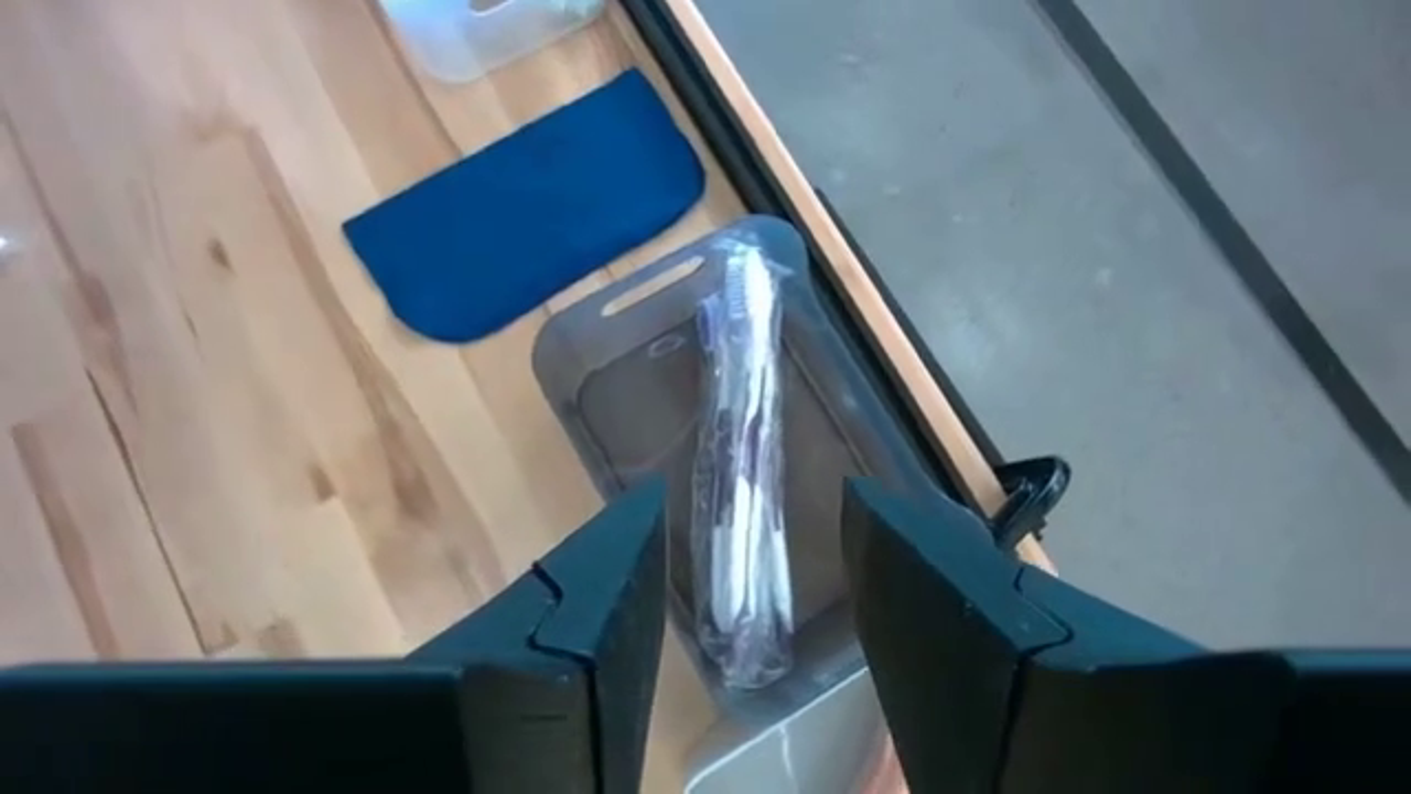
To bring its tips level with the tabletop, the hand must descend 27.8 cm.
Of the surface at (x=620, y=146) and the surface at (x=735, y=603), the surface at (x=735, y=603) is higher.
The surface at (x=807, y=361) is 2.0 cm above the tabletop.
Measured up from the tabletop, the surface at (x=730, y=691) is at 5.6 cm.
